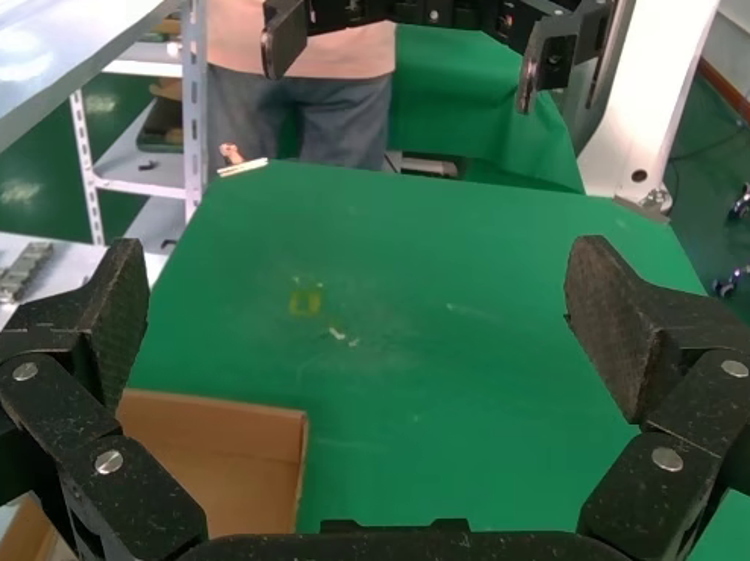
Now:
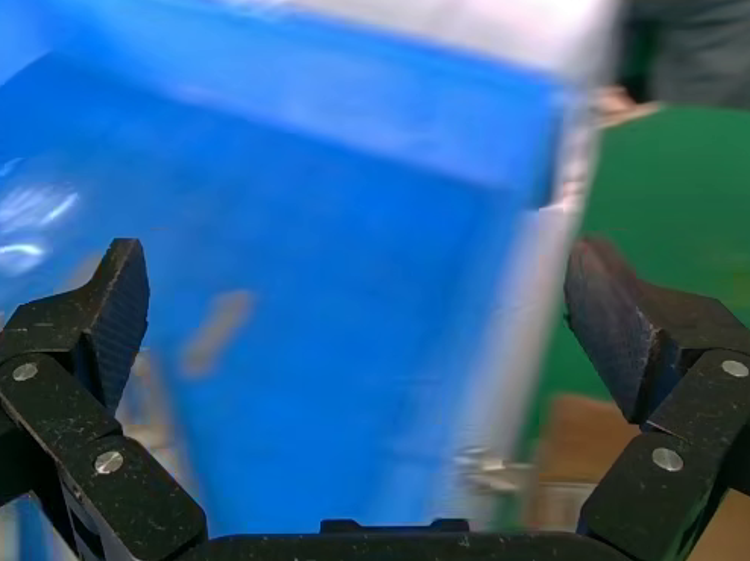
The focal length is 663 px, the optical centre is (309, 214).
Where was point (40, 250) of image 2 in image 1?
out of view
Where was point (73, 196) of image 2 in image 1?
out of view
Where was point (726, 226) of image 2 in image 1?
[301, 250]
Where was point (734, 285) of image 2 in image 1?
[295, 294]
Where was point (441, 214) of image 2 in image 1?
out of view
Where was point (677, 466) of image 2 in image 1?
on the gripper
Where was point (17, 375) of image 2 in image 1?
on the gripper
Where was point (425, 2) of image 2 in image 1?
out of view
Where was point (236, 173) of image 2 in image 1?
out of view
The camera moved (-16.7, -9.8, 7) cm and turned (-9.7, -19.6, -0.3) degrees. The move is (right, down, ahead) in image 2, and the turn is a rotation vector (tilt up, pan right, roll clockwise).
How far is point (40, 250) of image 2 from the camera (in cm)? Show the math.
Match in image 1: out of view, so can't triangulate
Depth ≈ 32.6 cm
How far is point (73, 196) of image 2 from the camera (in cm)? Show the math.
Match in image 1: out of view, so can't triangulate
Depth ≈ 35.1 cm
